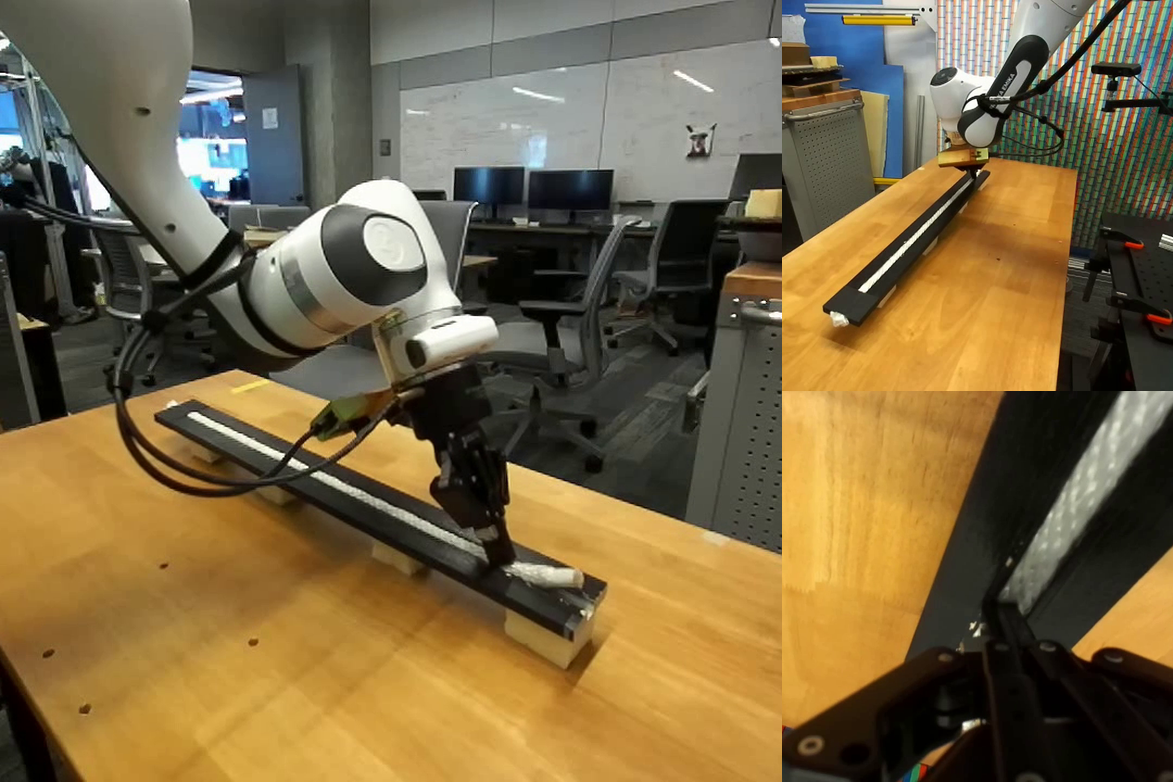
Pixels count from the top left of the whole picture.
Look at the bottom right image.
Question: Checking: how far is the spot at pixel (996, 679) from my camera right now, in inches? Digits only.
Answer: 4.1

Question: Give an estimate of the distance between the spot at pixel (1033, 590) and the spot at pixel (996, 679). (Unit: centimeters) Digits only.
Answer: 6.4

